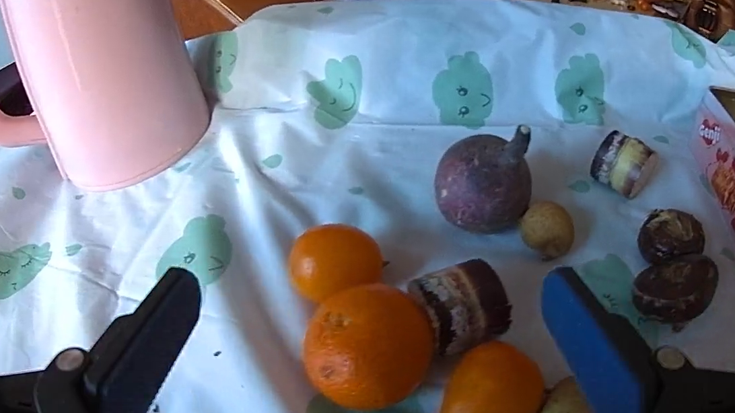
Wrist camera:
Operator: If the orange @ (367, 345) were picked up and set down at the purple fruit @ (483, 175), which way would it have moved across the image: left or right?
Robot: Right
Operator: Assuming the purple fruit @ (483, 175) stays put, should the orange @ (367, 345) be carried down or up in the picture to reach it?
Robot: Up
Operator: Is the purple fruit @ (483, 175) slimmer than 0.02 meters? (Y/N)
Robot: N
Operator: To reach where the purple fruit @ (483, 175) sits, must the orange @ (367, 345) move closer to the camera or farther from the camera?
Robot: Farther
